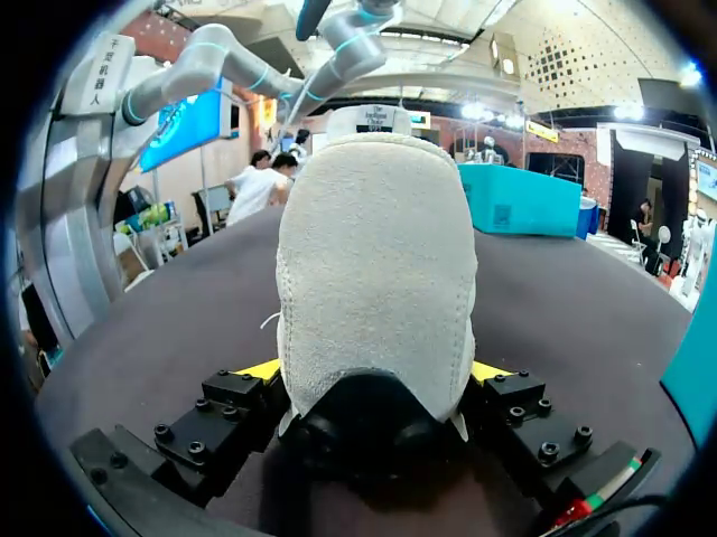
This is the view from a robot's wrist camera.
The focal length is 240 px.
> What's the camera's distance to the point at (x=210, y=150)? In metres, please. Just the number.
2.646
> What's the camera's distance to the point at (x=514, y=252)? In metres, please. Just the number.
0.337
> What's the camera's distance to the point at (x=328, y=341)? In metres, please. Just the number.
0.065
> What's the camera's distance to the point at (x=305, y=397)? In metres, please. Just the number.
0.067
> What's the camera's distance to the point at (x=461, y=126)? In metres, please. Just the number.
5.245
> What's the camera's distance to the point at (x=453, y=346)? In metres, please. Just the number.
0.068
